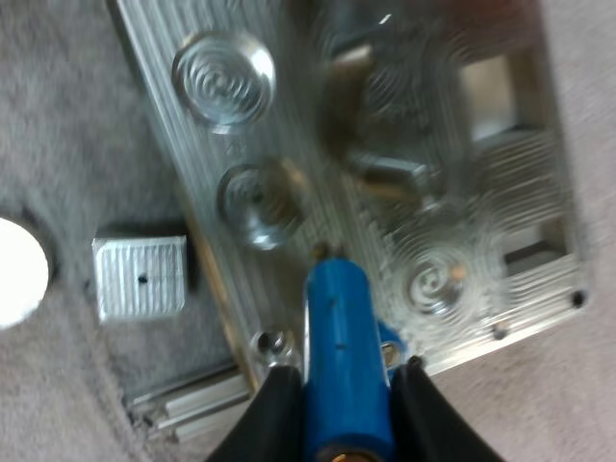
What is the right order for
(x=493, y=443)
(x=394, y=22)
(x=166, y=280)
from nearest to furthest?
(x=394, y=22), (x=166, y=280), (x=493, y=443)

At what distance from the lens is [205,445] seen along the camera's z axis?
32.7 cm

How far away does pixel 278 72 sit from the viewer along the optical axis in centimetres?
24.2

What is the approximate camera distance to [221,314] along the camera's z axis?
0.257 metres

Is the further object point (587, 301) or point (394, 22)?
point (587, 301)

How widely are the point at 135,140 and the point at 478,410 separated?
10.34 inches

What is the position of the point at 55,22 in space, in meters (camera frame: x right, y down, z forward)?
(-0.117, -0.098, 0.265)

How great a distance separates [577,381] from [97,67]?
347 millimetres

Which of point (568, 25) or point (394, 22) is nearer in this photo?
point (394, 22)

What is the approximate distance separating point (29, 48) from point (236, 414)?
199 mm

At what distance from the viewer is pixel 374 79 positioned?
25.3 cm

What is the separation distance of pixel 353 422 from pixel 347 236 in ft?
0.580

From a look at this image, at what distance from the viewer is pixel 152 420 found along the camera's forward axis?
0.987 ft

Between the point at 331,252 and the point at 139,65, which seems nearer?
the point at 139,65

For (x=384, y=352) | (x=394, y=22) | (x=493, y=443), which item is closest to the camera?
(x=384, y=352)

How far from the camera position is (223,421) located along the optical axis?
301 mm

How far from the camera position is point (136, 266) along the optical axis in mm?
268

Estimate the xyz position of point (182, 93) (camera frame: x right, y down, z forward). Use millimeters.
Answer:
(-53, -59, 234)

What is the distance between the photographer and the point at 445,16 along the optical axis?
10.13 inches

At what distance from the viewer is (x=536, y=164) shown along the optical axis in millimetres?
285

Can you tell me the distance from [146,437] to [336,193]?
0.169 m

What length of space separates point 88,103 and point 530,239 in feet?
0.735

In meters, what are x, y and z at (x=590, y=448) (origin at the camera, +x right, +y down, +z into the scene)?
(0.191, 0.144, 0.409)
